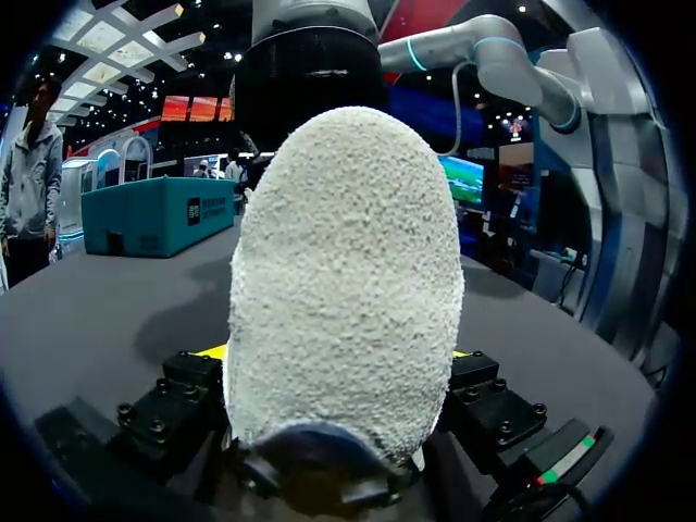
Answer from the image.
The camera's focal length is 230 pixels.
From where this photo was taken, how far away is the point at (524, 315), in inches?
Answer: 8.3 in.
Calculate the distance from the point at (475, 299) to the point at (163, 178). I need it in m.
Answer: 0.501 m.
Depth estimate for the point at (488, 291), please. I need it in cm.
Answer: 28.2 cm.
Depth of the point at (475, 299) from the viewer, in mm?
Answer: 257 mm.
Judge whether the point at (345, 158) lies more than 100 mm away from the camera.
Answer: Nope.
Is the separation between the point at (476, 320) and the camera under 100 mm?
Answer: Nope.
